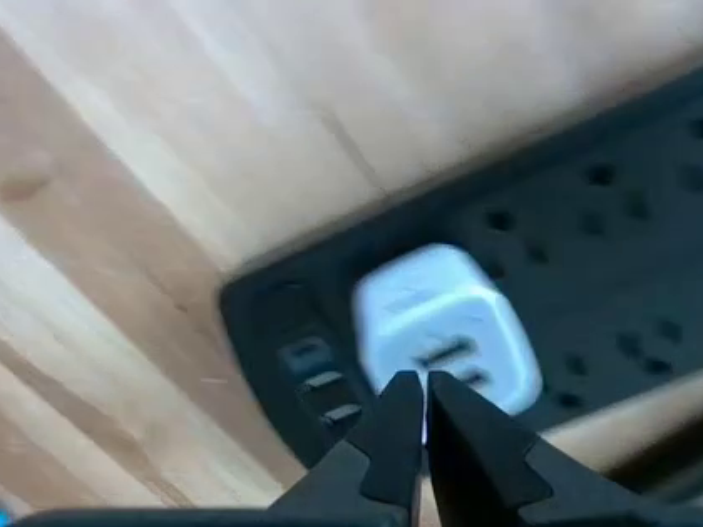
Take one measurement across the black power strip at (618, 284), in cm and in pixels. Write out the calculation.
True size ≈ 8.8 cm
Opposite edges: (552, 137), (662, 381)
Apparent size = sqrt((662 - 552)^2 + (381 - 137)^2) = 268 px
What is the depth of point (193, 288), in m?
0.195
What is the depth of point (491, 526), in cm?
6.8
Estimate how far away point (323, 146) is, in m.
0.180
